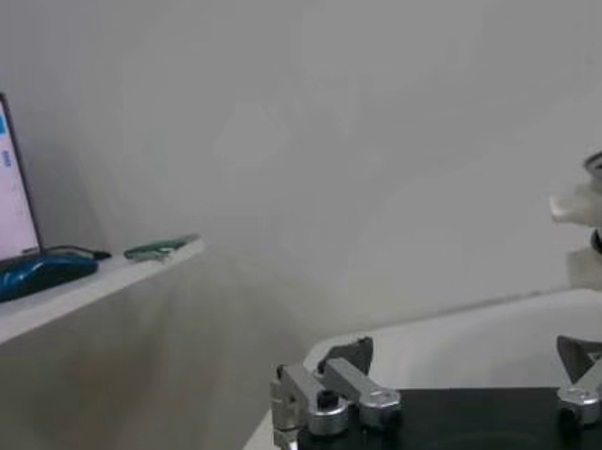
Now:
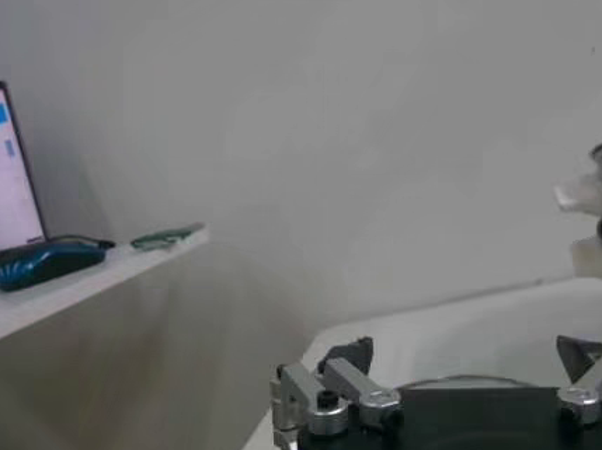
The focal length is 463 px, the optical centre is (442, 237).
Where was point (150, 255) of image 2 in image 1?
[143, 266]
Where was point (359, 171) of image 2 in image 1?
[356, 181]
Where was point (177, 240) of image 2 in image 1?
[170, 251]
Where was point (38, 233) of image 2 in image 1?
[33, 244]
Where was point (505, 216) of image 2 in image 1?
[502, 226]
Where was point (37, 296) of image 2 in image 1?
[26, 307]
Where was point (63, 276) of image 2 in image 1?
[55, 287]
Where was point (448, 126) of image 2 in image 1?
[444, 136]
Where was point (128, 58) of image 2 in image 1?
[126, 68]
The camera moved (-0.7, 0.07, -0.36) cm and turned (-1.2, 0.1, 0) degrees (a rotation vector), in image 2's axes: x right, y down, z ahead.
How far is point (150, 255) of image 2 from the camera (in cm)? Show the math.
In image 1: (143, 266)
Lens distortion: small
Corrected for the turn = (143, 266) rotated by (1.2, -0.1, 0) degrees = (142, 256)
Parallax in x = 142 - 150 = -8 px, too small to triangulate
Depth by eye ≈ 50.5 cm
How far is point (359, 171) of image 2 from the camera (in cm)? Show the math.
In image 1: (356, 181)
Lens distortion: small
Corrected for the turn = (356, 181) rotated by (1.2, -0.1, 0) degrees = (355, 171)
Parallax in x = 355 - 359 = -4 px, too small to triangulate
Depth by eye ≈ 69.0 cm
